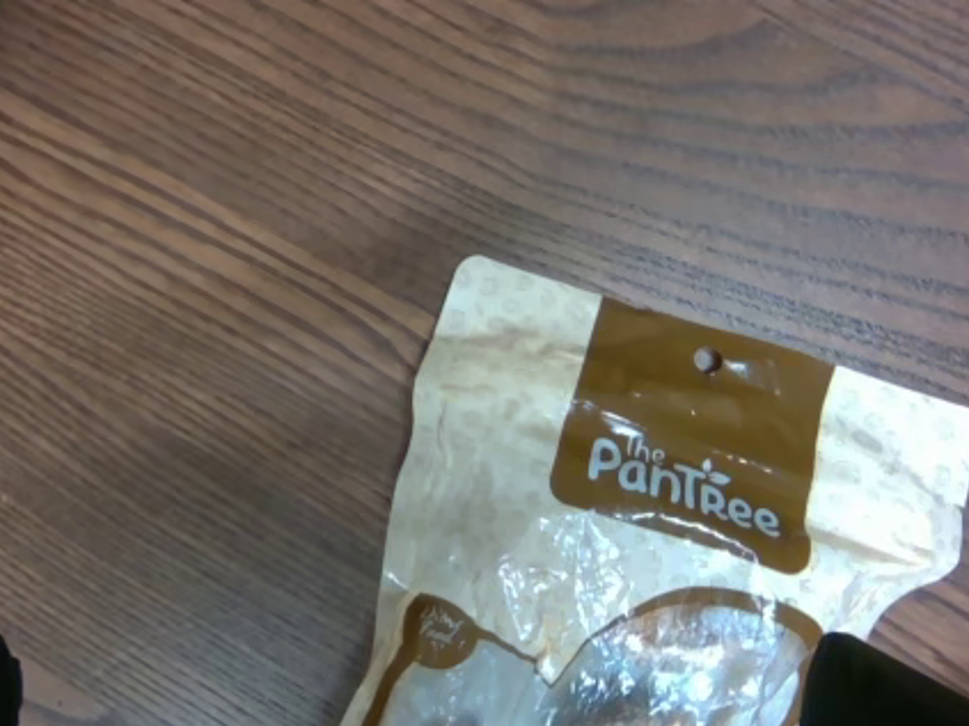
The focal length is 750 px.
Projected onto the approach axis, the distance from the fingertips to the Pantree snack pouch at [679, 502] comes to 0.097 m.
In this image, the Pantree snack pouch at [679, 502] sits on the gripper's right.
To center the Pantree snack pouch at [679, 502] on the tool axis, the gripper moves 0.075 m right and 0.036 m down.
